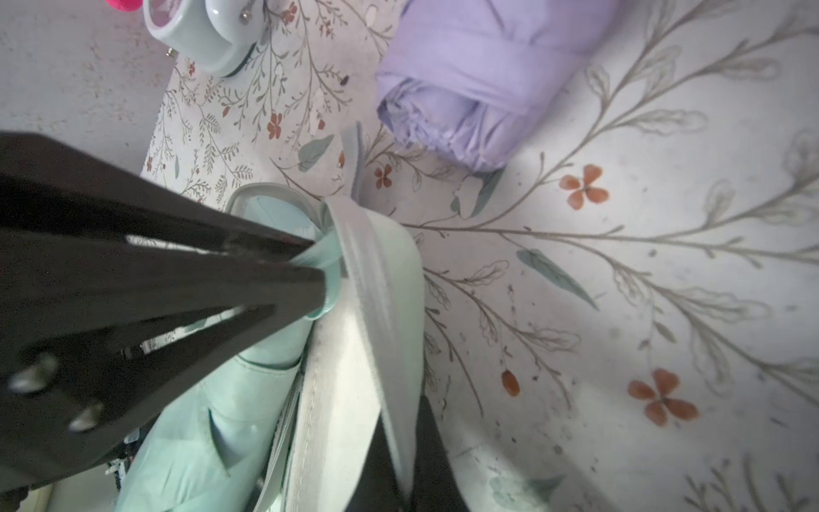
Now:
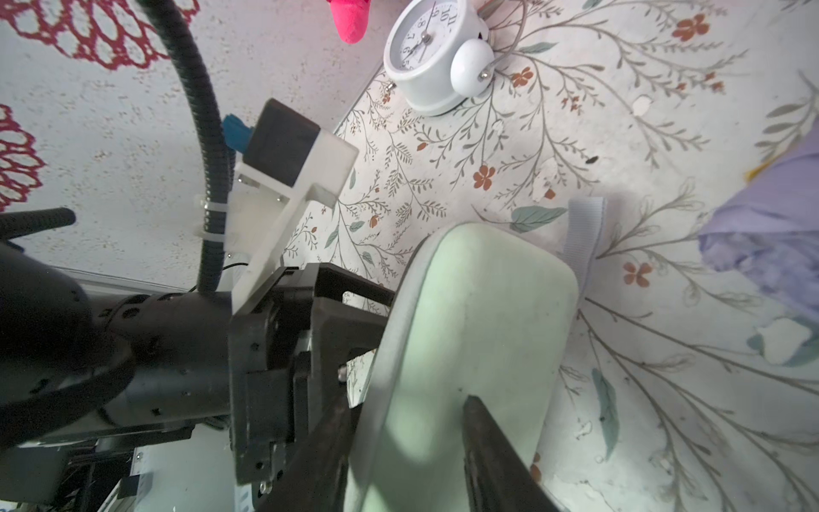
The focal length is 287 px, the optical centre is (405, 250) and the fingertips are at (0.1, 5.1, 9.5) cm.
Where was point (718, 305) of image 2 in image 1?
[431, 182]
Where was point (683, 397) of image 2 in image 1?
[422, 273]
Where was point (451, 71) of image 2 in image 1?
[207, 14]
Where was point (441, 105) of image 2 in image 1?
[227, 60]
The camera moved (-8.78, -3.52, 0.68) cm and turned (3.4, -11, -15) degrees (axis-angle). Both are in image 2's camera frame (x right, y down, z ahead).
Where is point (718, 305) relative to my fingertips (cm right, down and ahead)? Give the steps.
Same point in image 1: (431, 182)
Lens distortion: small
Without the rotation = (431, 182) rotated by (-3.4, 11, 15) degrees = (502, 214)
Disparity in x = 502 - 718 = -216 px
Pixels from centre = 502 - 405 = 97 px
Depth = (focal length * move right - pixels from centre * move ahead) / disparity = (287 * (-8.78) - 97 * 0.68) / (-216) = (-2519.86 - 65.96) / (-216) = -2585.82 / (-216) = 12.0 cm
Right of the camera = (x - centre x) * depth / focal length = (718 - 405) * 12.0 / 287 = 13.1 cm
Down from the camera = (y - centre y) * depth / focal length = (305 - 250) * 12.0 / 287 = 2.3 cm
Offset = (right, down, depth) - fingertips = (13.1, 2.3, 12.0) - (0.1, 5.1, 9.5) = (13.0, -2.8, 2.5) cm
Would closing now pinch that exact spot? no
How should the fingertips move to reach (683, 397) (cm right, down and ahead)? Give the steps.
Same point in image 1: (422, 273)
Lens distortion: small
Without the rotation = (422, 273) rotated by (-3.4, 11, 15) degrees = (469, 302)
Disparity in x = 469 - 683 = -214 px
Pixels from centre = 469 - 405 = 64 px
Depth = (focal length * move right - pixels from centre * move ahead) / disparity = (287 * (-8.78) - 64 * 0.68) / (-214) = (-2519.86 - 43.52) / (-214) = -2563.38 / (-214) = 12.0 cm
Right of the camera ≈ 11.7 cm
Down from the camera ≈ 5.8 cm
Offset = (right, down, depth) - fingertips = (11.7, 5.8, 12.0) - (0.1, 5.1, 9.5) = (11.6, 0.7, 2.5) cm
Would closing now pinch that exact spot? no
